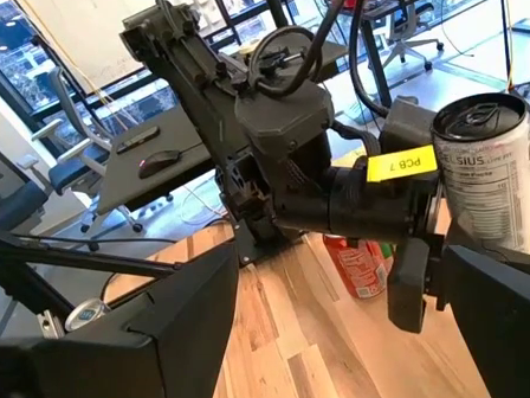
Before approaching the tall can seen at (480, 126), the arm must first move 82 millimetres right and 16 millimetres up.
Looking down the gripper's axis, the fingertips are behind the tall can seen at (480, 126) by 116 millimetres.
Along the tool axis, the red can seen at (360, 262) sits beyond the tool tip by 333 millimetres.
Relative to my fingers, the red can seen at (360, 262) is on my right.
